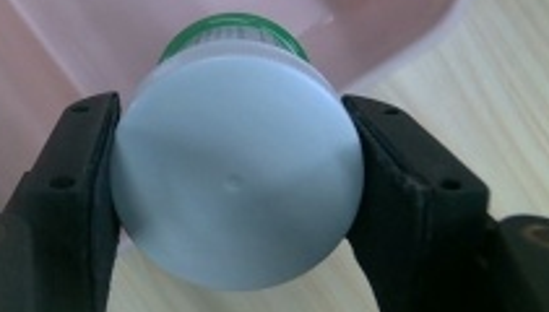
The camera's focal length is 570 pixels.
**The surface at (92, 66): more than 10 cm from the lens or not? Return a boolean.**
True

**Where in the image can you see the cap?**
(235, 172)

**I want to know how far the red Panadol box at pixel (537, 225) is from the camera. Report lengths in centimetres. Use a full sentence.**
I don't see the red Panadol box anywhere in the frame.

